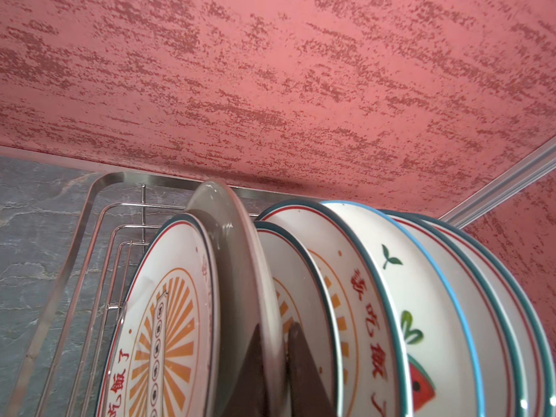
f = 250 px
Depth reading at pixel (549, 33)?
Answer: 0.288 m.
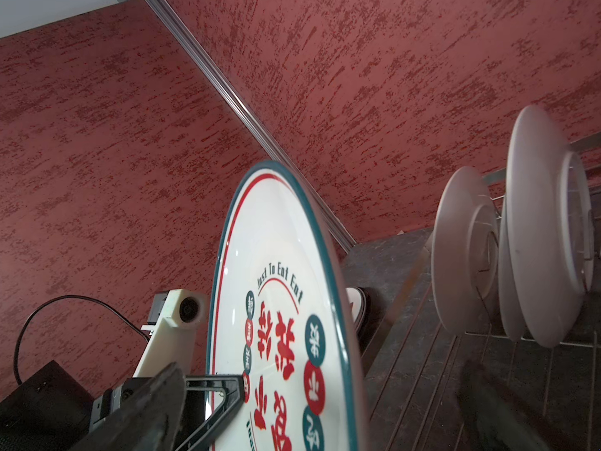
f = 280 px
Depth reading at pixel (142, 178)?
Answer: 0.742 m.
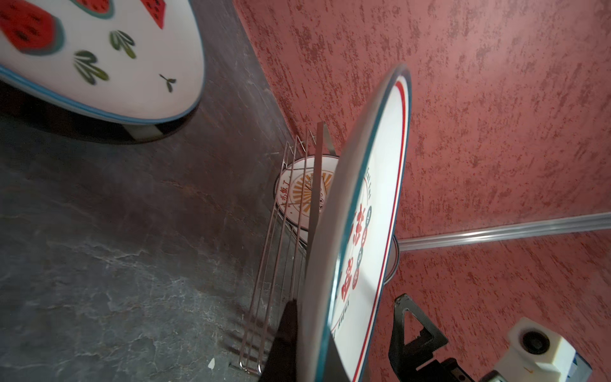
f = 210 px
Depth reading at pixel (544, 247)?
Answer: 0.732 m.
